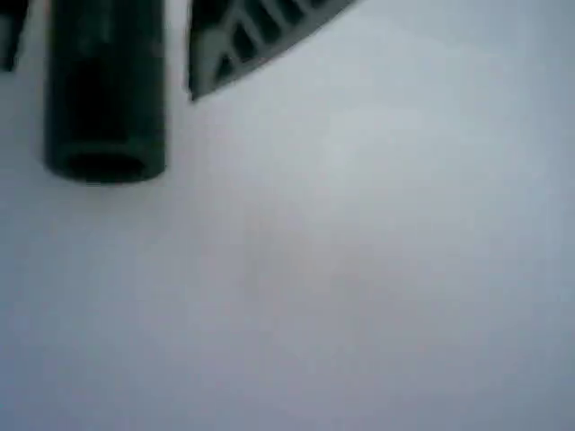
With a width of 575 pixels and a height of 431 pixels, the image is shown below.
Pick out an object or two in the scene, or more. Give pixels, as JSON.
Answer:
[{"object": "black sleeve", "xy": [106, 90]}]

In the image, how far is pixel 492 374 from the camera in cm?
16.9
